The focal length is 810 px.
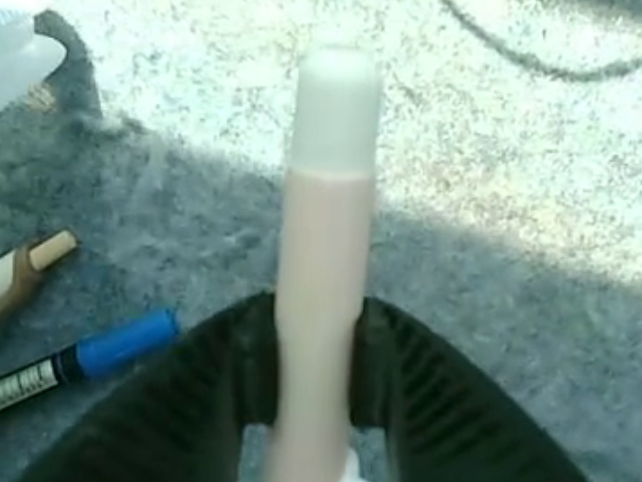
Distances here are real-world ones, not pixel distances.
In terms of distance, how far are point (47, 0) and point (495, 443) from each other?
18.2 cm

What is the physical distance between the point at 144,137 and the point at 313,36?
54 mm

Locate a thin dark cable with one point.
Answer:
(581,78)

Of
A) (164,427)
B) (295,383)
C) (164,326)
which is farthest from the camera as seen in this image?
(164,326)

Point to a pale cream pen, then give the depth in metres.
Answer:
(319,222), 0.115 metres

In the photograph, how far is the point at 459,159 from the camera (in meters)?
0.223

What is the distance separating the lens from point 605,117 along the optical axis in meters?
0.223

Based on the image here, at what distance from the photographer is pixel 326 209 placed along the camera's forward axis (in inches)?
4.52

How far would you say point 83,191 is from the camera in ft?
0.735

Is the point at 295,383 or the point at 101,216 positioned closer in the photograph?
the point at 295,383

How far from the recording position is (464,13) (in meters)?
0.222

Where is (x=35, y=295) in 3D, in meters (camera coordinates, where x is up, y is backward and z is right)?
(-0.014, -0.225, -0.077)

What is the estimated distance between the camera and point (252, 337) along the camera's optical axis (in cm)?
11.8

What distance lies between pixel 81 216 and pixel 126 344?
0.037 meters

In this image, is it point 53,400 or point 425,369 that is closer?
point 425,369

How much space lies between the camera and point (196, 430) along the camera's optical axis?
0.101m

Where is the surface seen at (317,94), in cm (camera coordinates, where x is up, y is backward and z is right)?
(2.0, -11.1, -0.1)

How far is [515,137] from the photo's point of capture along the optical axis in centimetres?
22.3
